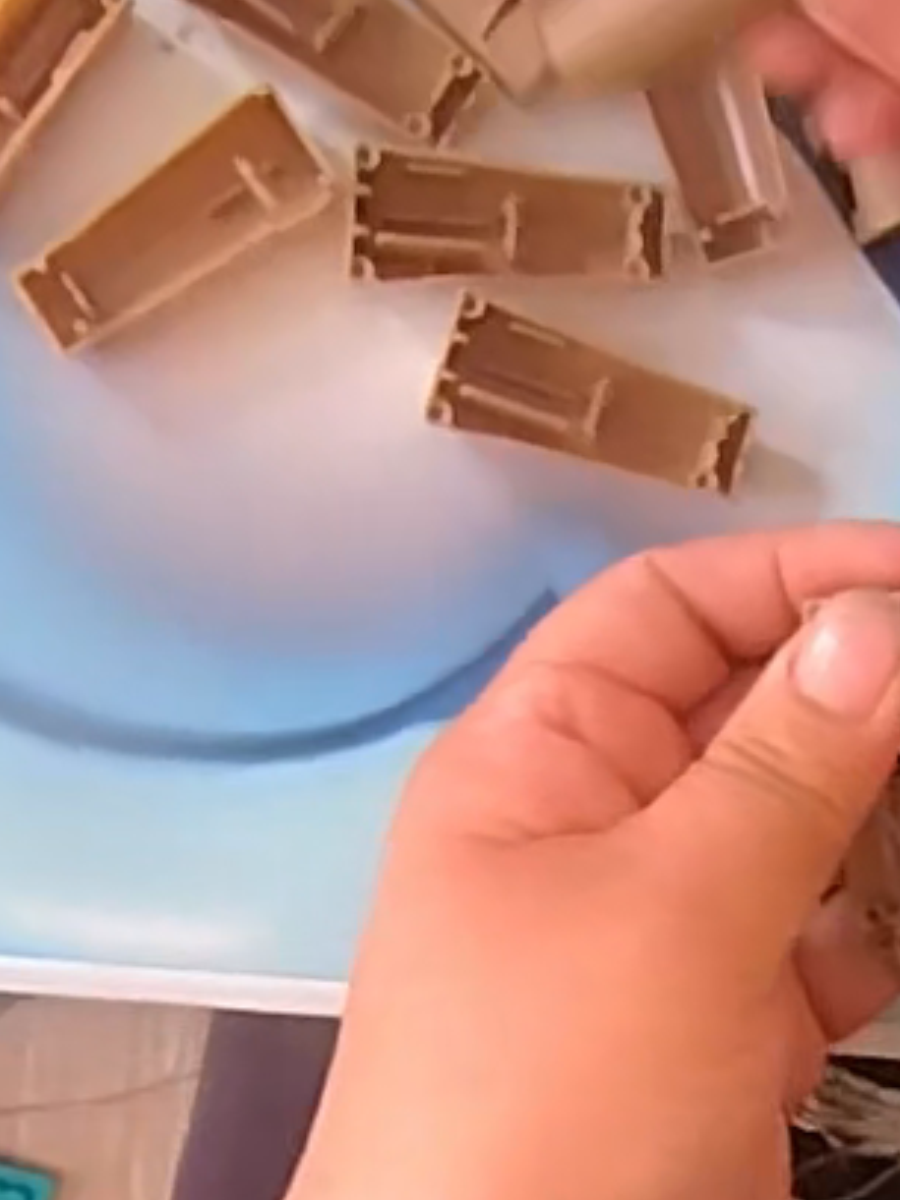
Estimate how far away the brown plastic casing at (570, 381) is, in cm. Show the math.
Opposite edges: (442, 355), (743, 456)
Actual size ≈ 4.9 cm
Size in the image = √((743 − 442)² + (456 − 355)²) = 317 px
Focal length ≈ 1710 px
Depth = focal length × actual size ÷ size in the image = 1710 × 4.9 ÷ 317 = 26.4 cm
